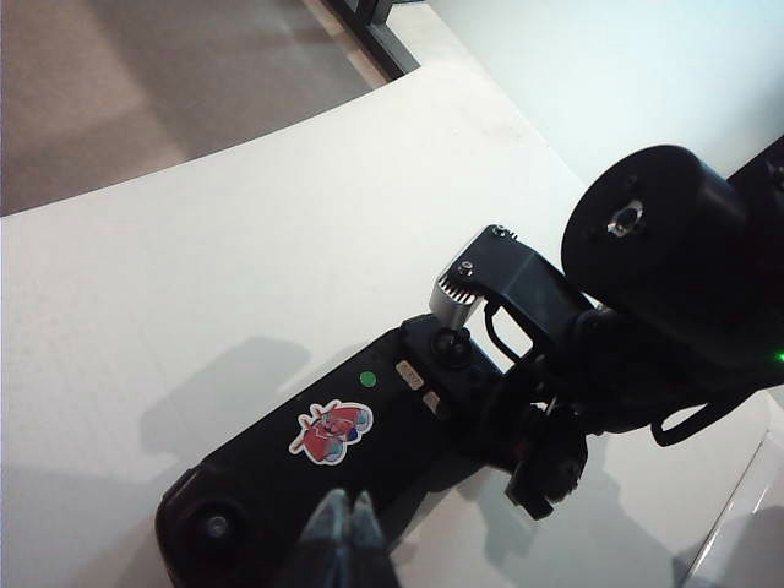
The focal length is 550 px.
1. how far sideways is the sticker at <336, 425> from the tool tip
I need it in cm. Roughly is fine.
3cm to the left
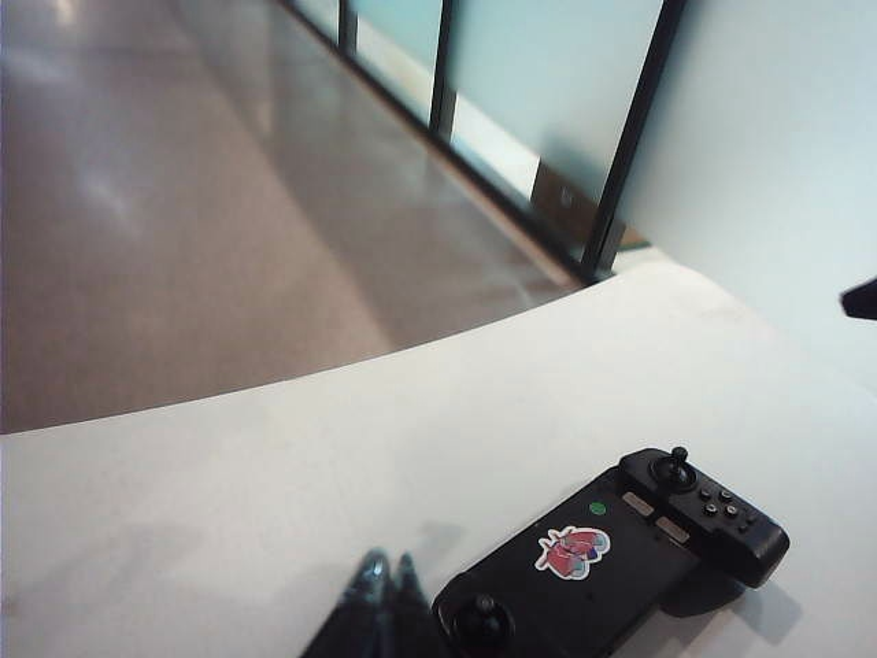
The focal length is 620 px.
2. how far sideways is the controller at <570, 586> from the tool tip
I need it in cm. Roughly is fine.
8cm to the right
